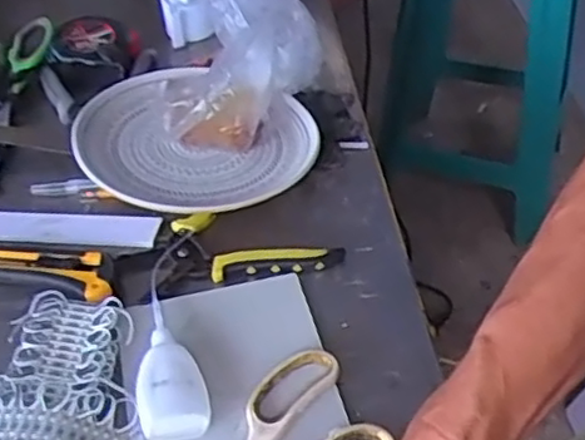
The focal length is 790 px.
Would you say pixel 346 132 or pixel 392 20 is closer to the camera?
pixel 346 132

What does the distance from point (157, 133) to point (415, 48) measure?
1.09 metres

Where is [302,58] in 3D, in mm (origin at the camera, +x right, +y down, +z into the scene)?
(9, -152, 741)

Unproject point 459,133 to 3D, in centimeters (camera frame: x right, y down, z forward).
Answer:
(42.7, -22.2, 202.8)

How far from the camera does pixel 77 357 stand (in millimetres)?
531

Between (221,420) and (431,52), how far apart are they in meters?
1.38

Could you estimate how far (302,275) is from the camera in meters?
0.61

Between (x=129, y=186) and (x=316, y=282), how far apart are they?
0.17 m

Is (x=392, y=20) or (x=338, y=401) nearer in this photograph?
(x=338, y=401)

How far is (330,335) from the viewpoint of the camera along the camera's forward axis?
1.854 feet

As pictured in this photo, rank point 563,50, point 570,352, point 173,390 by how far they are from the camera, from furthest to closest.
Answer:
point 563,50 > point 173,390 > point 570,352

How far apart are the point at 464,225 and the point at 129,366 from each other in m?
1.18

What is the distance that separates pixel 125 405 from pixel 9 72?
416 mm

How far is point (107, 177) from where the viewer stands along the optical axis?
0.64m

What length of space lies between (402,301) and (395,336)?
0.03 m

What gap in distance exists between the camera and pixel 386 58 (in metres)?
1.62

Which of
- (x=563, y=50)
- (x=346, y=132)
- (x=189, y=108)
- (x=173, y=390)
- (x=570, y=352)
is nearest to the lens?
(x=570, y=352)

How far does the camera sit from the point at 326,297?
59.3cm

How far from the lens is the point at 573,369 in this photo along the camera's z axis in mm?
350

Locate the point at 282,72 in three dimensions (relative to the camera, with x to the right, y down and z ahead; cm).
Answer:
(-0.9, -13.4, 71.4)

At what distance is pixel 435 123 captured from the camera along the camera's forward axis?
1.96m

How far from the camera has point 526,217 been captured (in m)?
1.66

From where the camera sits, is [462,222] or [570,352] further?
[462,222]
